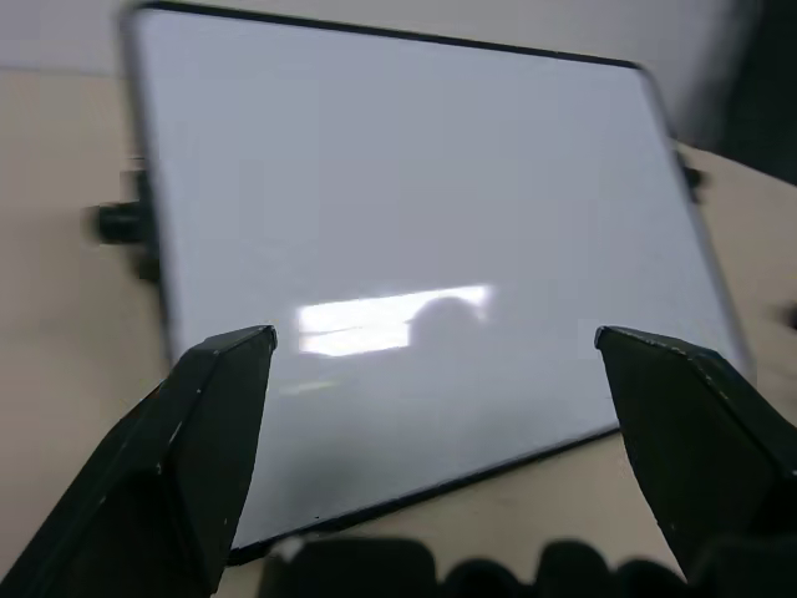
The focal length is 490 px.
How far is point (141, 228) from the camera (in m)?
0.166
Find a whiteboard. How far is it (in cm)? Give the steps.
Pixel: (436, 208)
Edge pixels: (352, 27), (495, 466)
Span in pixels = √((495 - 352)² + (466 - 27)²) = 462 px
True span ≈ 19.5 cm
Depth = focal length · true span / span in pixels = 490 · 19.5 / 462 = 20.7 cm
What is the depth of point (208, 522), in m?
0.069
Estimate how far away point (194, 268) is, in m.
0.166
